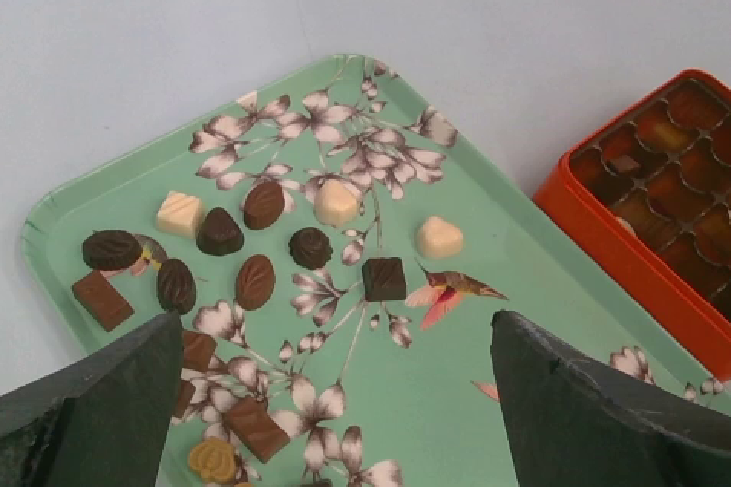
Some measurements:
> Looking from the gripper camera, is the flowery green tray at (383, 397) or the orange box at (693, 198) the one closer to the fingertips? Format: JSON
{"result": "flowery green tray"}
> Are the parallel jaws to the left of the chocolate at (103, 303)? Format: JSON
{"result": false}
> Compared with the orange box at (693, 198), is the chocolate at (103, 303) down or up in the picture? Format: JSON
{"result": "down"}
